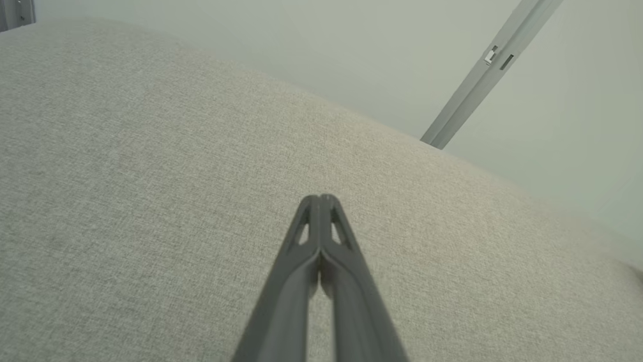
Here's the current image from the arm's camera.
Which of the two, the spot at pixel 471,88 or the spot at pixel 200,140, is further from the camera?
the spot at pixel 471,88
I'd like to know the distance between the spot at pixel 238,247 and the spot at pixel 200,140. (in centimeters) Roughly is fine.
11 centimeters
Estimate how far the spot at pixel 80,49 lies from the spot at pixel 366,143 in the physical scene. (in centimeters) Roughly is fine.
31 centimeters
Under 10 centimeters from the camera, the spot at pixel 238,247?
no
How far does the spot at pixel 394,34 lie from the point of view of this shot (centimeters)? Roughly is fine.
66 centimeters
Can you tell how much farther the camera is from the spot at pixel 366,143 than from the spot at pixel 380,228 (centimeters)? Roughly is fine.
11 centimeters
